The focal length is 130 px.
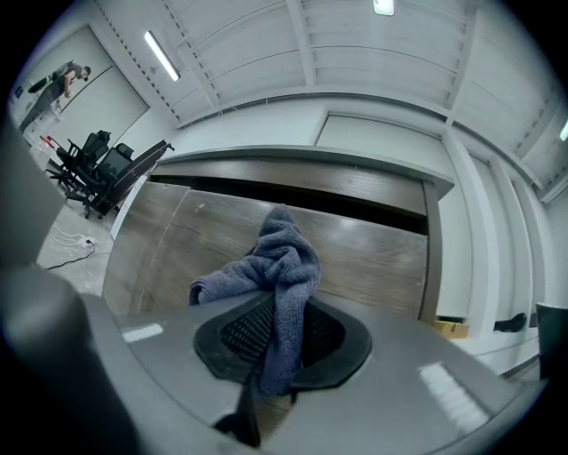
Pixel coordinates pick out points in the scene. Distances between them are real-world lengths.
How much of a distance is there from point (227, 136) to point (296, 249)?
1.882 metres

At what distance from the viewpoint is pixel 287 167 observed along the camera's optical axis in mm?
166

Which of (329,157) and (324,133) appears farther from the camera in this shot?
(324,133)

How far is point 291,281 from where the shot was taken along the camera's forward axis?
0.300 feet

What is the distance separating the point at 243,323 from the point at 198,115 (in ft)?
12.135

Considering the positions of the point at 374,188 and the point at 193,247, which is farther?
the point at 193,247

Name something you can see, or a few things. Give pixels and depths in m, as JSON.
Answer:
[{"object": "cloth", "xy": [280, 266], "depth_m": 0.096}, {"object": "door", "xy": [381, 258], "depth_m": 0.100}]

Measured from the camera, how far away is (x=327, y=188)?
0.140m

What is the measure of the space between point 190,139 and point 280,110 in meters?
1.731

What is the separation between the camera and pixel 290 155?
0.569 feet

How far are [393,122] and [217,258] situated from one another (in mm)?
2091

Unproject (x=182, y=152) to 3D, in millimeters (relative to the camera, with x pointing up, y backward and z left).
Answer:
(1157, -1650, 1714)

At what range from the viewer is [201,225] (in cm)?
16.5

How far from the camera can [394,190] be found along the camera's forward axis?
0.119 metres

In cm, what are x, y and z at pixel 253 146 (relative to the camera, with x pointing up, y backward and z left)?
(12.7, -19.5, 5.8)

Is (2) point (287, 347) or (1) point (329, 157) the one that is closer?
(2) point (287, 347)

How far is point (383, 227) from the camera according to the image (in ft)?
0.359

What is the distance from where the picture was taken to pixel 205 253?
0.144m
